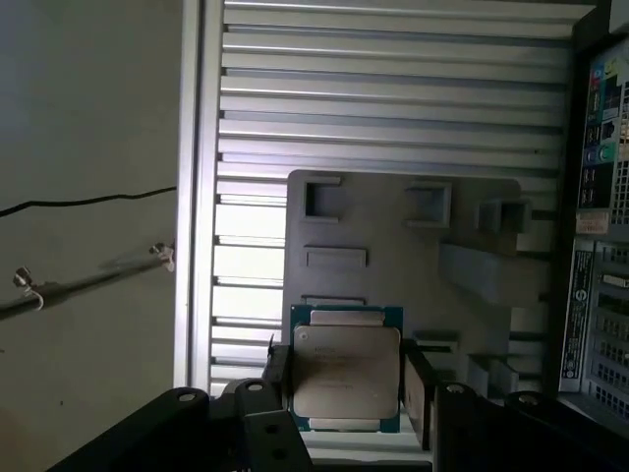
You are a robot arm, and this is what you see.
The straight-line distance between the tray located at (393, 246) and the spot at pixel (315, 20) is 22.2 centimeters.
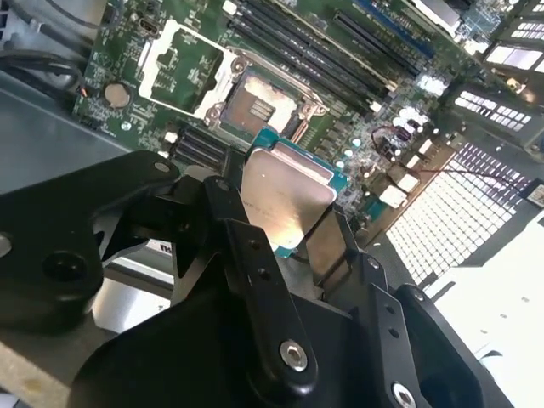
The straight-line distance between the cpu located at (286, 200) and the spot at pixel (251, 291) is 7.7 centimeters.
